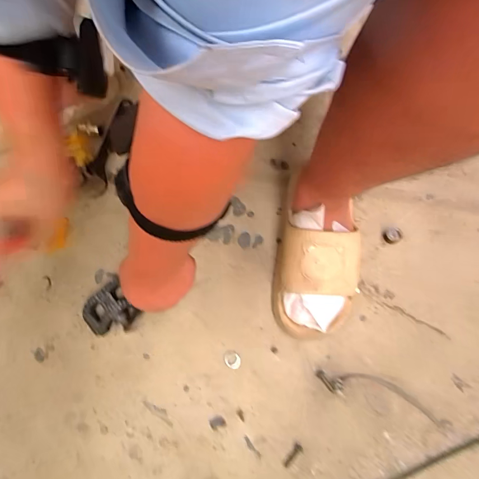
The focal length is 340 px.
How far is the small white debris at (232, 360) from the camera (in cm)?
49.4
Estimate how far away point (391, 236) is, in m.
0.54
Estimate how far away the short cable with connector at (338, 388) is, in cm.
47.2
